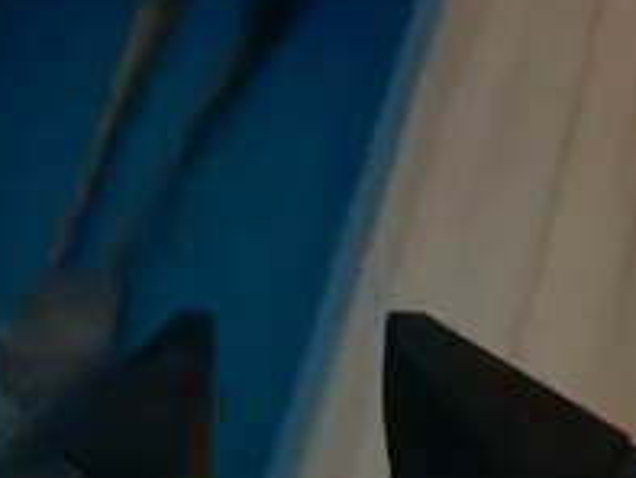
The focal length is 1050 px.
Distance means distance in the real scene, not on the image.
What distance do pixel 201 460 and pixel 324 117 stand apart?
0.884ft

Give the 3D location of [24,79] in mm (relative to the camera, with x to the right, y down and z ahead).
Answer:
(-105, -57, 362)

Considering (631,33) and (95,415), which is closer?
(95,415)

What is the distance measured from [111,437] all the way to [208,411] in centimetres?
1.3

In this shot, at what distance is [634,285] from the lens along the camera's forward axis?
30.6 cm

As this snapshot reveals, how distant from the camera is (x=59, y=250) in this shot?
32.5 cm

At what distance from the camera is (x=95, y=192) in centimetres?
33.6

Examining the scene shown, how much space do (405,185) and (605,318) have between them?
0.072m

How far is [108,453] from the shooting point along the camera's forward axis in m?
0.072

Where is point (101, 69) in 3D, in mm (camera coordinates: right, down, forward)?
(-77, -60, 362)

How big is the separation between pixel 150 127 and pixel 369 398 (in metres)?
0.120

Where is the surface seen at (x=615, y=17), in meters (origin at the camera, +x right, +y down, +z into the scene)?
(0.098, -0.074, 0.356)

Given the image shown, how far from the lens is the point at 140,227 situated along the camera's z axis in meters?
0.329

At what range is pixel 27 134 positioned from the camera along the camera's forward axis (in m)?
0.350

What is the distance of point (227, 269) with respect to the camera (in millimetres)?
320

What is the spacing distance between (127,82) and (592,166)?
155 millimetres

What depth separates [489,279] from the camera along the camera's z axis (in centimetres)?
31.1

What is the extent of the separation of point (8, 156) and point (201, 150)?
0.219 feet

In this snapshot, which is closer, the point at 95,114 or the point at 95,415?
the point at 95,415

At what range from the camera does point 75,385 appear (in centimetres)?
29.9
